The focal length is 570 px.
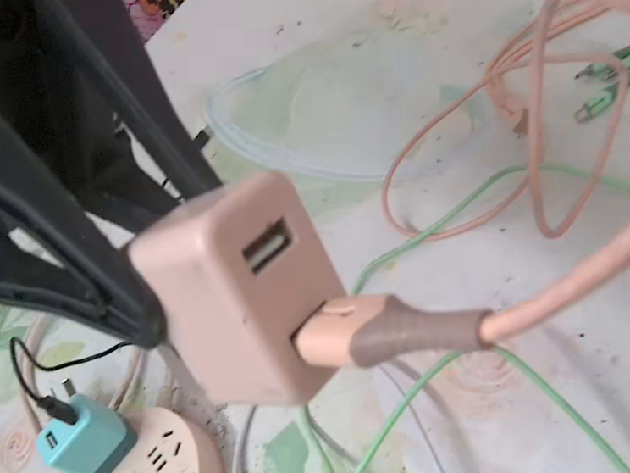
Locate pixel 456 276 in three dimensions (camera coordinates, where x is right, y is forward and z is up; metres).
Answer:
(0.085, 0.352, -0.026)

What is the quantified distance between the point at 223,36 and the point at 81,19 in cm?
49.4

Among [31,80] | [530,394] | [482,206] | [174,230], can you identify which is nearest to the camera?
[174,230]

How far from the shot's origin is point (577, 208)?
13.38 inches

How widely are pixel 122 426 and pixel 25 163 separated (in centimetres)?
26.3

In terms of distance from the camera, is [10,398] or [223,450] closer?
[223,450]

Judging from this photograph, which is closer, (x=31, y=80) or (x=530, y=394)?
(x=31, y=80)

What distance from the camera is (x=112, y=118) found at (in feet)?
0.551

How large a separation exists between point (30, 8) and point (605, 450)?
0.890 feet

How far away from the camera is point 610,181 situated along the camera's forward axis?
345 millimetres

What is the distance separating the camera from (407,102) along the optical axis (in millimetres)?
452

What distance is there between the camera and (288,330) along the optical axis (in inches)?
4.26

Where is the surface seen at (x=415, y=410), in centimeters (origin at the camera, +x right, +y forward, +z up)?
(5.6, 31.4, -9.4)

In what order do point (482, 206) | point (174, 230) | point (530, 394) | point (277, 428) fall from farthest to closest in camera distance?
point (482, 206)
point (277, 428)
point (530, 394)
point (174, 230)

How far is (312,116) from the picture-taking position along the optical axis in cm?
48.9

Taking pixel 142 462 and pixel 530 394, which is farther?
pixel 142 462

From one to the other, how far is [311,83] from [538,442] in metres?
0.338

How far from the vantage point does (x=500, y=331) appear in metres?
0.081

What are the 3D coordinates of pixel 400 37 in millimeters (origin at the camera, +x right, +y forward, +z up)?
(66, 495, 142)

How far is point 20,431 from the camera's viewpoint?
440 millimetres

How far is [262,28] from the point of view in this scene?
0.591m

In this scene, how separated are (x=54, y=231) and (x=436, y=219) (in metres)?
0.297

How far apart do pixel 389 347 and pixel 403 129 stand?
360 mm
